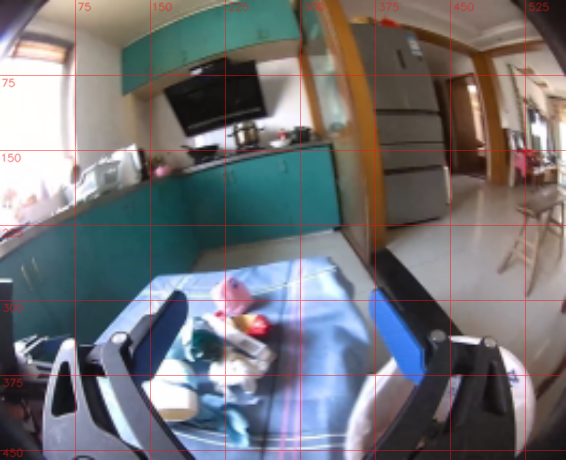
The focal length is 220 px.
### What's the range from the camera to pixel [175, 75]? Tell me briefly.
154 centimeters, roughly.

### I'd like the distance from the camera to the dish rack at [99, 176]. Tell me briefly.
Depth: 83 centimeters.

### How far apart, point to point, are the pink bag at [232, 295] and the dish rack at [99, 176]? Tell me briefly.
Around 106 centimeters, point to point.

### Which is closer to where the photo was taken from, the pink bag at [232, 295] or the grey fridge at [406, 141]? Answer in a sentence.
That would be the pink bag.

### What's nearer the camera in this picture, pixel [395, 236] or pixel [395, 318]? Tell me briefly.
pixel [395, 318]

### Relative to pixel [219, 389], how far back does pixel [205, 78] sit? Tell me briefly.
129 centimeters behind.

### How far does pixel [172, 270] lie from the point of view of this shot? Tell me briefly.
137 centimeters.

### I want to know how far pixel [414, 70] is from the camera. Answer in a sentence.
It's about 119 centimeters away.

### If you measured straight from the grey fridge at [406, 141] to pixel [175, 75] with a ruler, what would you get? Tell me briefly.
~217 centimeters

